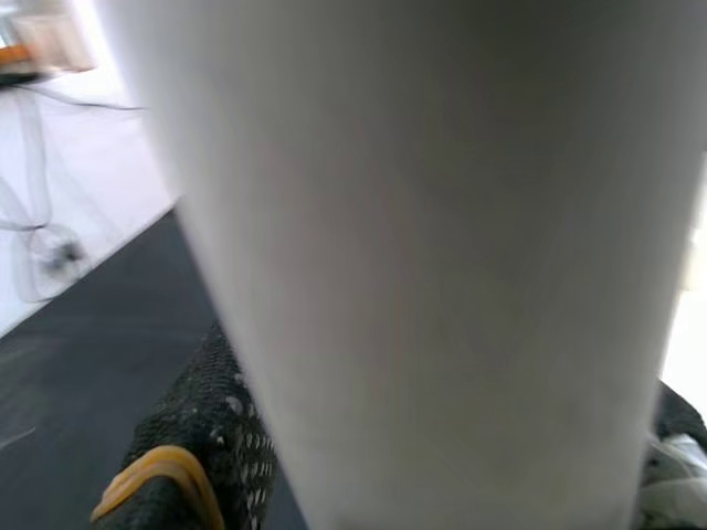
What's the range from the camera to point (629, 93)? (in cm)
4.5cm
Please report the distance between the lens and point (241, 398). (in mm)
66mm
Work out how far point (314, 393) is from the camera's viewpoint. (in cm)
6.0cm
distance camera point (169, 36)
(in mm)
71mm
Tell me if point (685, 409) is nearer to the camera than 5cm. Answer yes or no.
no
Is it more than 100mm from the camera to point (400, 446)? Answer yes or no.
no
